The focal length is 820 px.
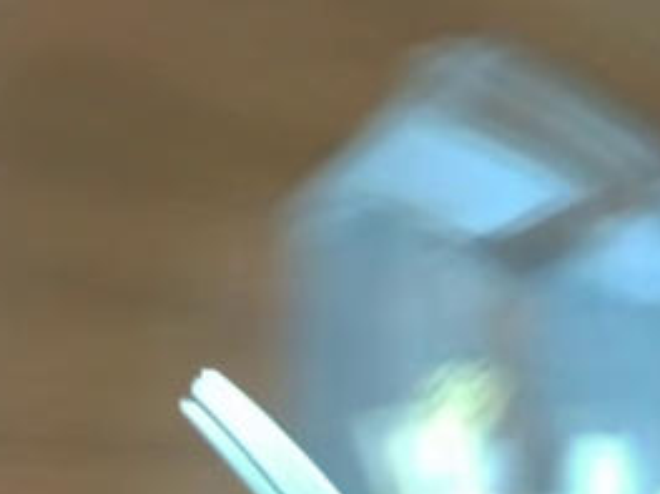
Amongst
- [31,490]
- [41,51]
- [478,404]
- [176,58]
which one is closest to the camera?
[31,490]

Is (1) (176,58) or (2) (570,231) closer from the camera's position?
(1) (176,58)

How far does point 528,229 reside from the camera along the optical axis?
37.8 cm

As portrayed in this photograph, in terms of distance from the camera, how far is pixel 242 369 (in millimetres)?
287

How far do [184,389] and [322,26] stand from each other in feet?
0.588

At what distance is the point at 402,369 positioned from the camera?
0.326 meters

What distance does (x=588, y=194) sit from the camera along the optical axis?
34.8cm

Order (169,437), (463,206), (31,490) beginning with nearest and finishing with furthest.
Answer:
(31,490)
(169,437)
(463,206)

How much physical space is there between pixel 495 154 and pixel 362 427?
4.81 inches

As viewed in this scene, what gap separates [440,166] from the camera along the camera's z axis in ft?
1.134

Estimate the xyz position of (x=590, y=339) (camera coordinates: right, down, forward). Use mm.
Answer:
(132, 47, 400)

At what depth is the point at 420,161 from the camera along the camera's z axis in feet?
1.132

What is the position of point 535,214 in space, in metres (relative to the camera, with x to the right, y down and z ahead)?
(0.095, -0.015, 0.368)

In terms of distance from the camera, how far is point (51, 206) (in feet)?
0.891

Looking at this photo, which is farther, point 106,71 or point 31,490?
point 106,71

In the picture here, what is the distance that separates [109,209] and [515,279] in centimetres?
19.3

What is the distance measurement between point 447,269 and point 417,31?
0.124m

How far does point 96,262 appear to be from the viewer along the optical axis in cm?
27.2

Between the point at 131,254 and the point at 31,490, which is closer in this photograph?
the point at 31,490

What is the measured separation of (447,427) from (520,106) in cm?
13.1

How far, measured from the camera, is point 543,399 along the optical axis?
36.5 centimetres

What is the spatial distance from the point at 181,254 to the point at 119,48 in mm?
79

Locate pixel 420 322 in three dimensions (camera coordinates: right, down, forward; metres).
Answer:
(0.039, 0.032, 0.341)
